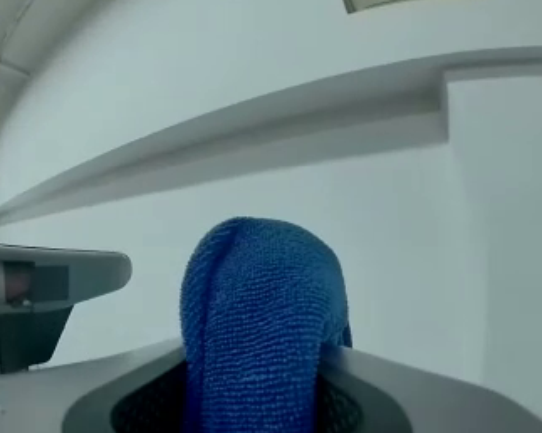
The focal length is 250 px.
Can you tell how far the spot at pixel column 118, row 170 is from the camera?
Answer:
Roughly 42.4 inches.
depth check: the spot at pixel column 98, row 207 beyond the cloth @ column 259, row 328? Yes or no?
Answer:
yes
Figure out whether the spot at pixel column 458, row 86 or the spot at pixel column 141, row 89 is nearer the camera.
Answer:
That would be the spot at pixel column 458, row 86.
does the spot at pixel column 239, row 118 sit closer to the lens than the spot at pixel column 255, row 400 does
Yes or no?
Answer:
no
